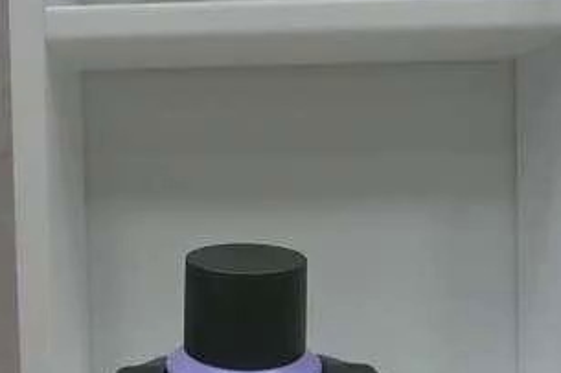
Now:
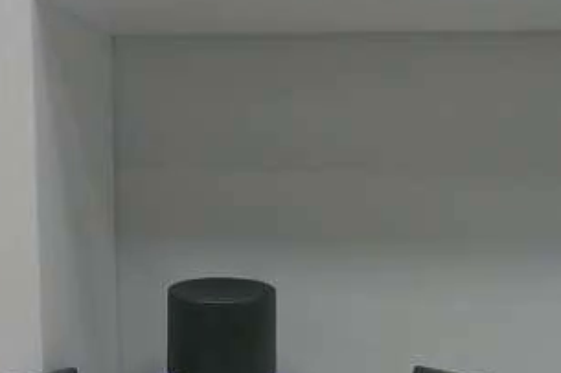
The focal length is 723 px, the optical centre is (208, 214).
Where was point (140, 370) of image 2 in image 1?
[104, 286]
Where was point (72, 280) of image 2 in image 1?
[65, 206]
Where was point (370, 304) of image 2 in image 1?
[251, 237]
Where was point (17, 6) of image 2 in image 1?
[39, 48]
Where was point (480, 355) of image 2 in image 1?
[322, 268]
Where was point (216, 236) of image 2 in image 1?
[151, 196]
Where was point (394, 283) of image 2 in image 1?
[265, 223]
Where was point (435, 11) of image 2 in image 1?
[269, 51]
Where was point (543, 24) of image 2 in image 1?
[339, 59]
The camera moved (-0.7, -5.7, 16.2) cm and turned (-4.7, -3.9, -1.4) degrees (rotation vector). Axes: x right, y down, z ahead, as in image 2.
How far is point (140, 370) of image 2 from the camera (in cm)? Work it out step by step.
Same point in image 1: (104, 286)
Lens distortion: small
Corrected for the turn = (104, 286) rotated by (4.7, 3.9, 1.4) degrees = (153, 224)
Disparity in y = 224 − 370 = -146 px
Pixels from centre = 224 − 214 = 10 px
Depth = (focal length × move down − pixels from centre × move ahead) / disparity = (723 × (-5.7) − 10 × 16.2) / (-146) = (-4121.1 − 162) / (-146) = -4283.1 / (-146) = 29.3 cm
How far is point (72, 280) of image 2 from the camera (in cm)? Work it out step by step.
Same point in image 1: (65, 206)
Lens distortion: small
Corrected for the turn = (65, 206) rotated by (4.7, 3.9, 1.4) degrees = (116, 144)
Disparity in y = 144 − 280 = -136 px
Pixels from centre = 144 − 214 = -70 px
Depth = (focal length × move down − pixels from centre × move ahead) / disparity = (723 × (-5.7) − (-70) × 16.2) / (-136) = (-4121.1 − (-1134)) / (-136) = -2987.1 / (-136) = 22.0 cm
